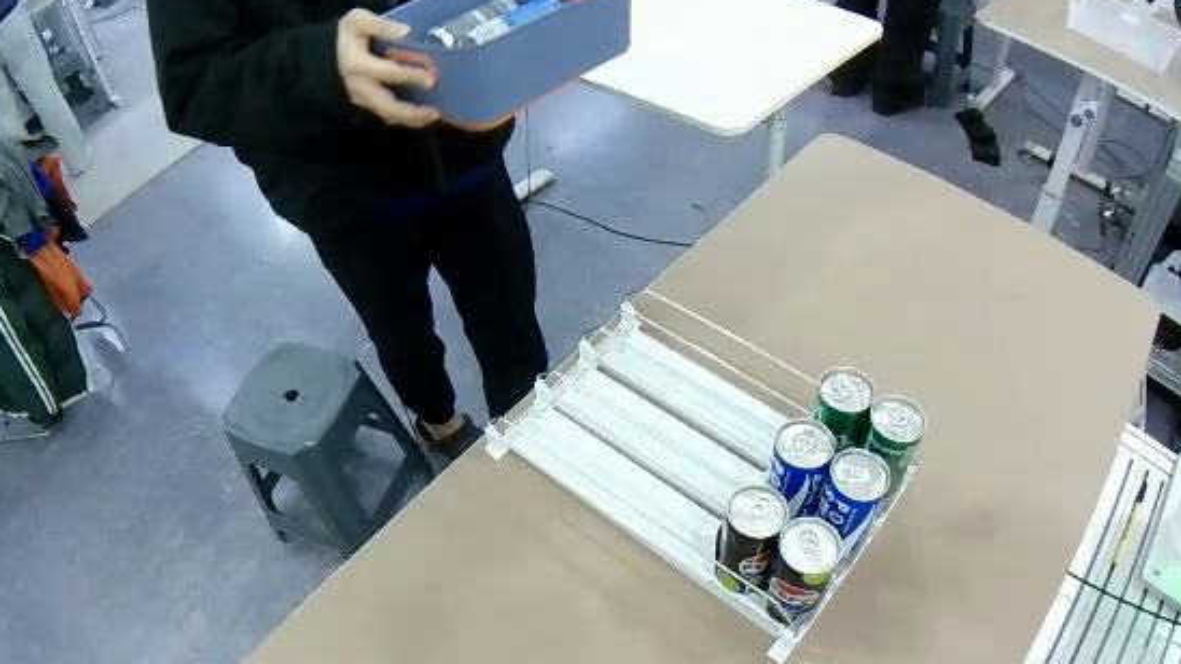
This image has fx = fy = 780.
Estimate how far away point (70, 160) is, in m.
2.913
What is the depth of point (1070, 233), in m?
2.284
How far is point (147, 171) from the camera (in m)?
2.845
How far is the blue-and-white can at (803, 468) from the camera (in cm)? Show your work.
Physical span: about 4.9 cm
Edges: (771, 458), (827, 476)
Span in pixels = sqrt((827 - 771)^2 + (476 - 458)^2) = 59 px
Depth = focal length * physical span / span in pixels = 780 * 4.9 / 59 = 64.8 cm
